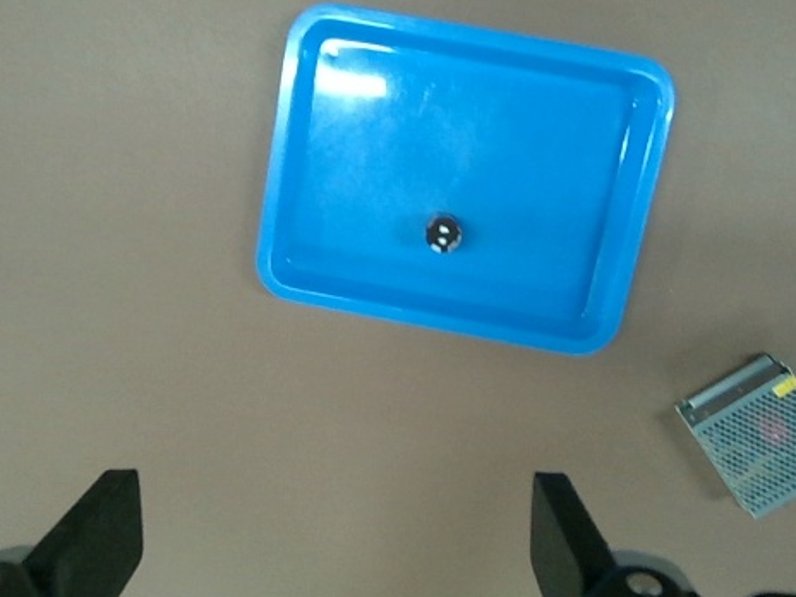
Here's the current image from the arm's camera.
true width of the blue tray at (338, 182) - 33.7 centimetres.
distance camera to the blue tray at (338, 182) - 62.2 centimetres.
